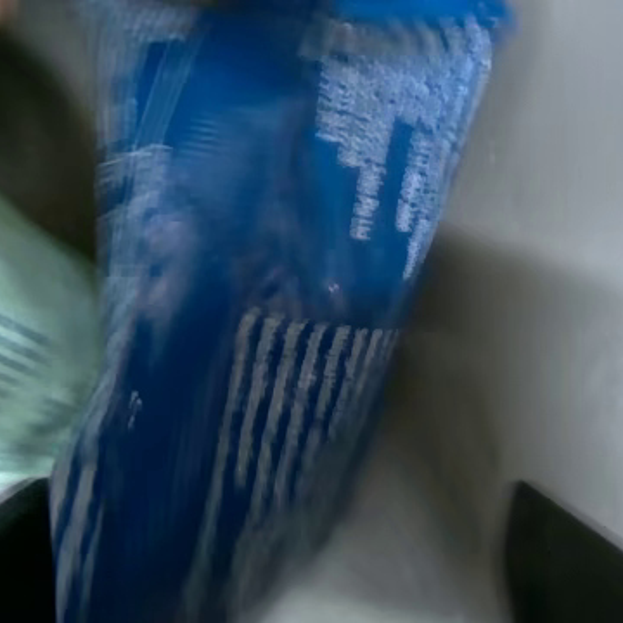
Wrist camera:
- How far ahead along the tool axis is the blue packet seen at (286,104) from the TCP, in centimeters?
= 1.2
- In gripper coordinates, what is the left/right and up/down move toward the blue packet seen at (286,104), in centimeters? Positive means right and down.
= [0.2, -6.4]
